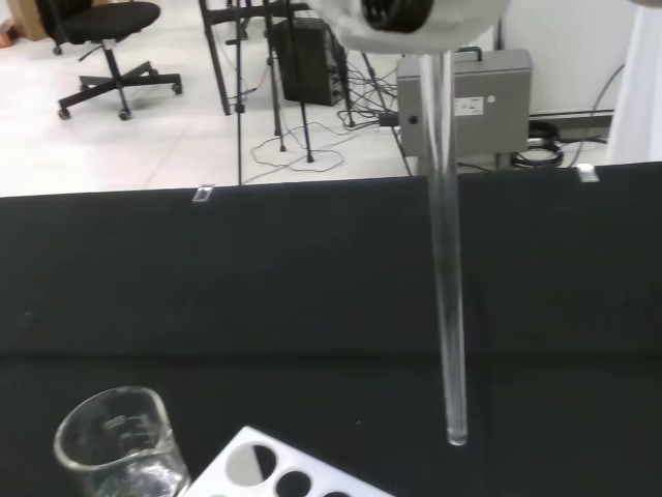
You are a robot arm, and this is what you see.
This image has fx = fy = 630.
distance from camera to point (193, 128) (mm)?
About 3110mm.
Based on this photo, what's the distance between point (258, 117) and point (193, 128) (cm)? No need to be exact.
About 32cm.
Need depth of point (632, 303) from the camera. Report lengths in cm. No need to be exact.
About 59cm.
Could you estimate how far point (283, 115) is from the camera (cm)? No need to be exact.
About 313cm.
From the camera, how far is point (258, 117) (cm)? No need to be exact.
About 316cm.
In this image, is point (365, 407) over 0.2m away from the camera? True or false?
True.
